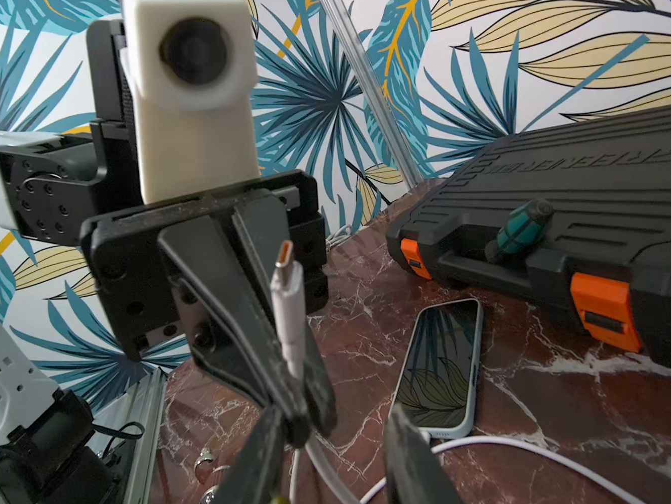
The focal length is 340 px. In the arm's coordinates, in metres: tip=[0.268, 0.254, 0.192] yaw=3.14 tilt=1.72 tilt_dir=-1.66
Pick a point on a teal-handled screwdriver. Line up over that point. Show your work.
Teal-handled screwdriver: at (522, 232)
Going straight down, the gripper lands at: (334, 424)
Gap right in the picture ≈ 0.138 m
Gap up in the picture ≈ 0.193 m
Picture right, in the arm's axes = (cos(yaw), sin(yaw)) = (cos(3.14), sin(3.14)) = (-1.000, 0.002)
Picture up, in the arm's axes = (-sin(yaw), cos(yaw)) = (-0.002, -1.000)
Move = gap right × picture right + gap up × picture up = 0.138 × (-1.000, 0.002) + 0.193 × (-0.002, -1.000) = (-0.138, -0.193) m
Goal = tip + move = (0.268, 0.254) + (-0.138, -0.193) = (0.130, 0.061) m
Distance to move = √((-0.138)² + (-0.193)²) = 0.237 m
Lined up already (within 0.02 m)? 0.237 ≥ 0.02, so no
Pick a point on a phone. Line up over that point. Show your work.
Phone: at (438, 372)
Going straight down, the gripper lands at: (334, 424)
Gap right in the picture ≈ 0.027 m
Gap up in the picture ≈ 0.197 m
Picture right, in the arm's axes = (cos(yaw), sin(yaw)) = (cos(3.14), sin(3.14)) = (-1.000, 0.002)
Picture up, in the arm's axes = (-sin(yaw), cos(yaw)) = (-0.002, -1.000)
Move = gap right × picture right + gap up × picture up = 0.027 × (-1.000, 0.002) + 0.197 × (-0.002, -1.000) = (-0.027, -0.197) m
Goal = tip + move = (0.268, 0.254) + (-0.027, -0.197) = (0.241, 0.057) m
Distance to move = √((-0.027)² + (-0.197)²) = 0.199 m
Lined up already (within 0.02 m)? 0.199 ≥ 0.02, so no
